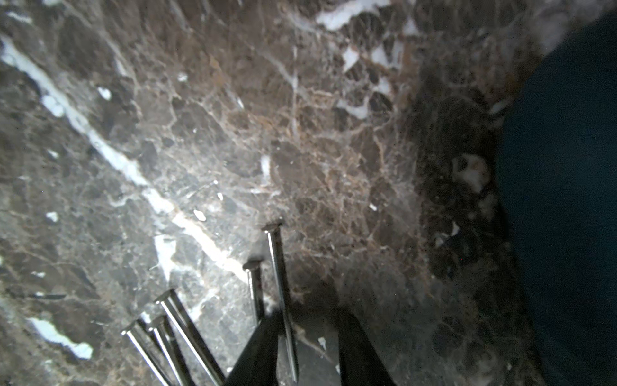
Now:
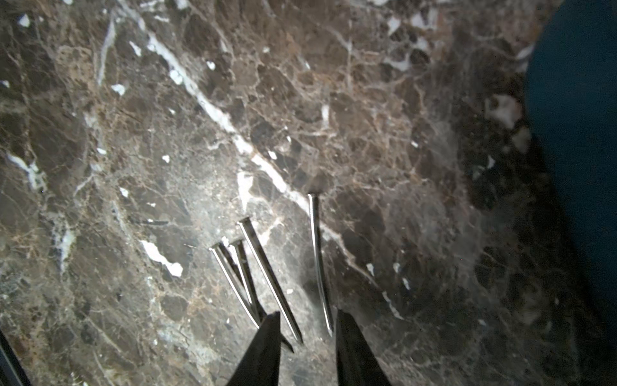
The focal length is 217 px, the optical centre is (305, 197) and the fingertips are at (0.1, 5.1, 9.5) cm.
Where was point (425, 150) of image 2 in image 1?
[385, 215]
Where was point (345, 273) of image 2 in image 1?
[294, 348]
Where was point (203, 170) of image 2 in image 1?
[107, 231]
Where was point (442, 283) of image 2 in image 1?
[399, 355]
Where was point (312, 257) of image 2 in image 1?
[254, 333]
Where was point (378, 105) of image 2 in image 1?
[330, 159]
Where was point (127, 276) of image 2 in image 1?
[16, 361]
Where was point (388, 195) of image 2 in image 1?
[342, 264]
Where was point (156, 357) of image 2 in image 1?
out of view
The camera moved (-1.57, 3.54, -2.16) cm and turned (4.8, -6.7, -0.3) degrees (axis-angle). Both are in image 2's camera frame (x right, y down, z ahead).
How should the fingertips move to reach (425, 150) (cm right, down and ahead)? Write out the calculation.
Match in image 1: (385, 215)
Lens distortion: small
Without the rotation = (385, 215) rotated by (-4.8, 6.7, 0.3) degrees = (416, 235)
Parallax in y = 235 − 150 = 85 px
Pixels from centre = 235 − 197 = 38 px
Depth = (focal length × move down − pixels from centre × move ahead) ÷ parallax = (217 × 3.54 − 38 × (-2.16)) ÷ 85 = (768.18 − (-82.08)) ÷ 85 = 850.26 ÷ 85 = 10.0 cm
Right of the camera ≈ 5.6 cm
Down from the camera ≈ -2.0 cm
From the fingertips = (right, down, depth) − fingertips = (5.6, -2.0, 10.0) − (0.1, 5.1, 9.5) = (5.5, -7.1, 0.5) cm
Between the fingers? no
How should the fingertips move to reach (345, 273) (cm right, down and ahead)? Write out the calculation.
Match in image 1: (294, 348)
Lens distortion: small
Without the rotation = (294, 348) rotated by (-4.8, 6.7, 0.3) degrees = (319, 377)
Parallax in y = 377 − 273 = 104 px
Pixels from centre = 377 − 197 = 180 px
Depth = (focal length × move down − pixels from centre × move ahead) ÷ parallax = (217 × 3.54 − 180 × (-2.16)) ÷ 104 = (768.18 − (-388.8)) ÷ 104 = 1156.98 ÷ 104 = 11.1 cm
Right of the camera ≈ 2.1 cm
Down from the camera ≈ 3.7 cm
From the fingertips = (right, down, depth) − fingertips = (2.1, 3.7, 11.1) − (0.1, 5.1, 9.5) = (2.0, -1.4, 1.6) cm
Between the fingers? no
